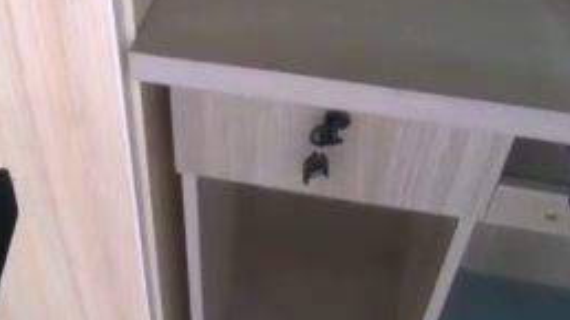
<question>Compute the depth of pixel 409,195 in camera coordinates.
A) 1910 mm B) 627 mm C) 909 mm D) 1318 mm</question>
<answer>B</answer>
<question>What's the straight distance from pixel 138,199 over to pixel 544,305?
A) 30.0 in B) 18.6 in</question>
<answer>A</answer>
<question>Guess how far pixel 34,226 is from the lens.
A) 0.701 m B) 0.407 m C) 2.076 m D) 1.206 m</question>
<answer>A</answer>
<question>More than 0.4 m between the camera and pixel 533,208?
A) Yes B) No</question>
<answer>A</answer>
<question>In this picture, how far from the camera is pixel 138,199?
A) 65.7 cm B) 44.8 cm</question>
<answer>A</answer>
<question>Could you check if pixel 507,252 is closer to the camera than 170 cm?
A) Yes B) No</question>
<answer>A</answer>
